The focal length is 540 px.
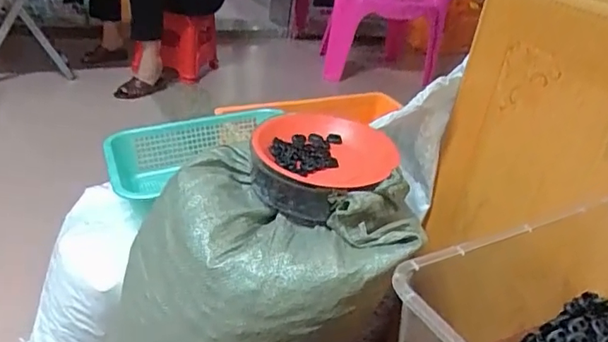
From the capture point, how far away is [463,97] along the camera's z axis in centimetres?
80.4

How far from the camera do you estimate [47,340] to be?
1.022 m

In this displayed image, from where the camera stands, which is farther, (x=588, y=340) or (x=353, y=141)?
(x=353, y=141)

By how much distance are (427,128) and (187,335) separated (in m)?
0.439

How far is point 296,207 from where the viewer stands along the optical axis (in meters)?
0.700

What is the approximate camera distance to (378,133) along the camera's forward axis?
811mm

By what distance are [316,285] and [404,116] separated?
305 millimetres

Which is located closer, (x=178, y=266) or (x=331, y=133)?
(x=178, y=266)

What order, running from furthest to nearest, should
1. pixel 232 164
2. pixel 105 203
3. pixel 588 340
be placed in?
pixel 105 203 → pixel 232 164 → pixel 588 340

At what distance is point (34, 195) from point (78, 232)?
76.2cm

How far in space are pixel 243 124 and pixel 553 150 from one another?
30.05 inches

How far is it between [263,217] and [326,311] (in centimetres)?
15.0

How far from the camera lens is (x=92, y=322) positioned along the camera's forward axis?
0.955m

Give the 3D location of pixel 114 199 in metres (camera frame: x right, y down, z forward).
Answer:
(-0.371, 0.056, 1.057)

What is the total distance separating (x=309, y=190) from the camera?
0.679 meters

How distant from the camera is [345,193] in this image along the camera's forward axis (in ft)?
2.199

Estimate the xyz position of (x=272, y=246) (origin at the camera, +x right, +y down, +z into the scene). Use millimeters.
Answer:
(-37, 91, 653)

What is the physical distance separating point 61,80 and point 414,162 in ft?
6.608

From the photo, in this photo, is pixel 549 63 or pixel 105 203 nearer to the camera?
pixel 549 63

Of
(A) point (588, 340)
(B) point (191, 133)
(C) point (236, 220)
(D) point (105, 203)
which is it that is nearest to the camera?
(A) point (588, 340)

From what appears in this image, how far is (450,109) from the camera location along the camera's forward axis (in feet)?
2.626

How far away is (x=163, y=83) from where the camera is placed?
2.833 meters

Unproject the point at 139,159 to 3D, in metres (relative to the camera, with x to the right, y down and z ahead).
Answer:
(-0.362, -0.026, 1.188)
